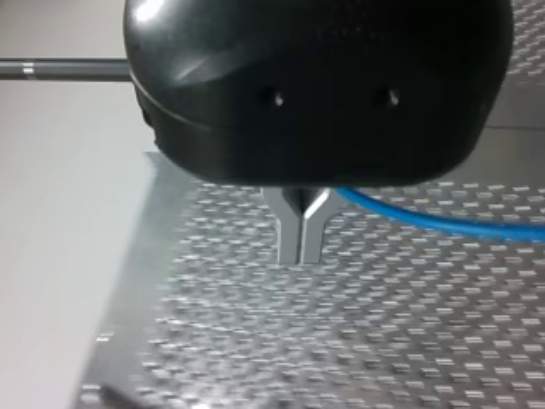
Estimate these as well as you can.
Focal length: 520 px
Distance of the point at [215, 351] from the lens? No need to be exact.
The point at [215, 351] sits about 415 mm away.
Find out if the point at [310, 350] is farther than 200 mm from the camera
yep
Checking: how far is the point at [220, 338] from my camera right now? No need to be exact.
420 mm from the camera.
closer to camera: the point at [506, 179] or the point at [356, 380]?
The point at [356, 380] is in front.
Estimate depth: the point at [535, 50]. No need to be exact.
Looks like 531 mm.
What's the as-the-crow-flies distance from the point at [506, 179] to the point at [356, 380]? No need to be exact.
The distance is about 219 mm.
